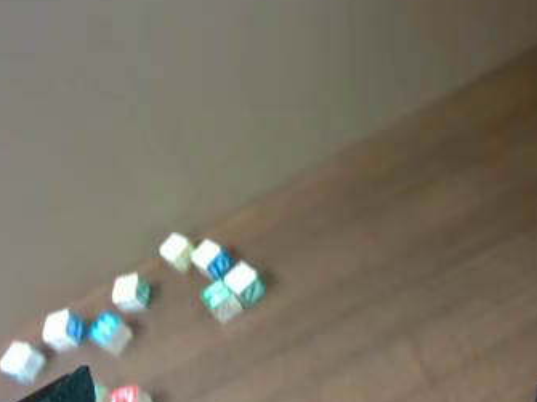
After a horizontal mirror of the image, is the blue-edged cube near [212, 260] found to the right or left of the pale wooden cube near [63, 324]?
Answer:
left
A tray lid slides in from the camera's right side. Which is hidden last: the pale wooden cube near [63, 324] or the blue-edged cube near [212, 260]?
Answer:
the pale wooden cube
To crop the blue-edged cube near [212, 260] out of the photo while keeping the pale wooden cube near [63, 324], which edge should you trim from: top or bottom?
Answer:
top
